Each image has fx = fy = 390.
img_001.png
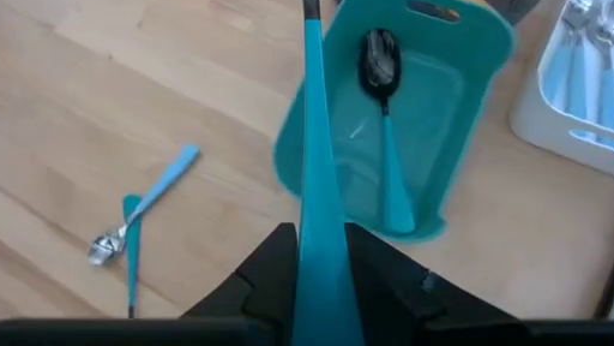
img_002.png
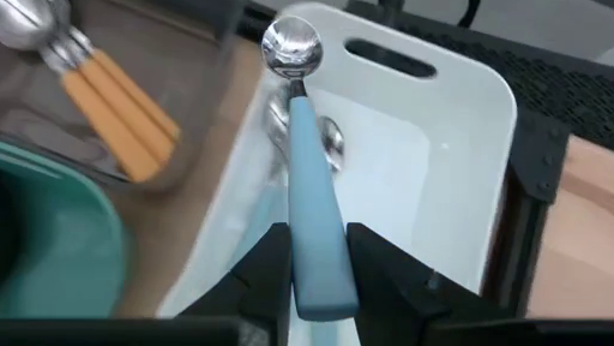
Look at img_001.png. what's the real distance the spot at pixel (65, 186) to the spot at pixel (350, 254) About 417 mm.
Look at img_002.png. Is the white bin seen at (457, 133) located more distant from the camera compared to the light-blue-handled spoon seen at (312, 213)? Yes
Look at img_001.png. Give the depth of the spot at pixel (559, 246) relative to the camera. 357 mm.
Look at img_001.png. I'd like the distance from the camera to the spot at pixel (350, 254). I'd estimate 90 mm.
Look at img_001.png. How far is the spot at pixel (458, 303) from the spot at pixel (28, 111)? Roughly 514 mm in a straight line.
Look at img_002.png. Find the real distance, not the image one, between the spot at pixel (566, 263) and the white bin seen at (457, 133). Around 131 mm.
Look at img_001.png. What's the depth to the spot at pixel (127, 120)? Maybe 416 mm.
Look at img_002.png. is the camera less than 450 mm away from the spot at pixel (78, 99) Yes
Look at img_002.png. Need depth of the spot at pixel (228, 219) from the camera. I'd estimate 240 mm.
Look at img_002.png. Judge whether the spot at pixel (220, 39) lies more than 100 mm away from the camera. Yes
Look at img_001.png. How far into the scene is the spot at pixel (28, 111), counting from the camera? Roughly 429 mm from the viewpoint.
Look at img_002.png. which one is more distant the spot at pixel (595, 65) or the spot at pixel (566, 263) The spot at pixel (595, 65) is deeper.
